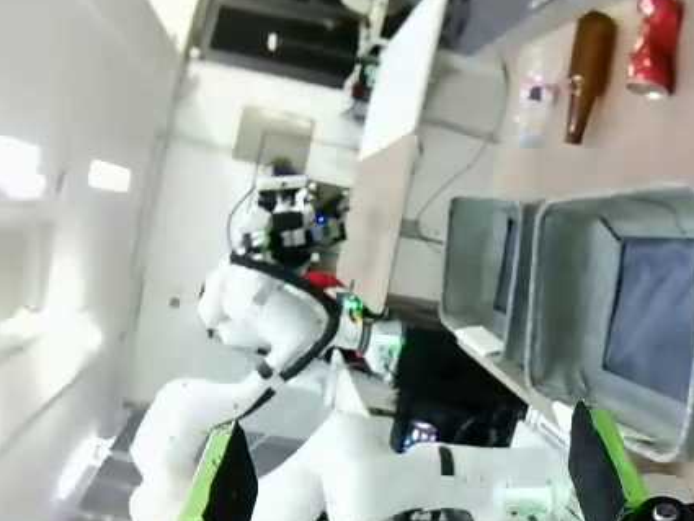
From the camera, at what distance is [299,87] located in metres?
5.036

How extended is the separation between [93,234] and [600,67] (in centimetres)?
396.0

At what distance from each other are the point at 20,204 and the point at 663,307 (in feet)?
10.319

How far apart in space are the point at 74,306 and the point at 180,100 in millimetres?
2171

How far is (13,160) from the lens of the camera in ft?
8.974

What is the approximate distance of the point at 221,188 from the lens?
527.3cm

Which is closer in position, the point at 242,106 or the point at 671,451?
the point at 671,451

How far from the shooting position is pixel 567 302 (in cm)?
66.1

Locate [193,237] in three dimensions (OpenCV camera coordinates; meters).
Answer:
(-1.418, -0.218, 5.391)

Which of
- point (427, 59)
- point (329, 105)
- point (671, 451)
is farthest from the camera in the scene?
point (329, 105)

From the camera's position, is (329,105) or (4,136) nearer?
(4,136)

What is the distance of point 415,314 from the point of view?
210.2cm

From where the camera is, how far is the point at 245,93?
5.062m

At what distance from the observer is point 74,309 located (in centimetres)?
382.1

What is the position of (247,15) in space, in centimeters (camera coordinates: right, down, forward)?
(-88.4, -212.6, 485.4)

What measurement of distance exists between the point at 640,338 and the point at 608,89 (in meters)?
0.365

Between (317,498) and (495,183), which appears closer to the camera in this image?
(317,498)

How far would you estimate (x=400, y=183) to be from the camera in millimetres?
2037

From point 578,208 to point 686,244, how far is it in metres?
0.132

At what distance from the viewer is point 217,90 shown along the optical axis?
5.060 metres

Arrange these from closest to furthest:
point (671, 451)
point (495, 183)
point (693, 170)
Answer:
1. point (671, 451)
2. point (693, 170)
3. point (495, 183)

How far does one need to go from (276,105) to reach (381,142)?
9.414 feet

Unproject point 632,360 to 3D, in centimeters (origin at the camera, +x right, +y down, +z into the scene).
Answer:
(30.7, 10.5, 58.5)
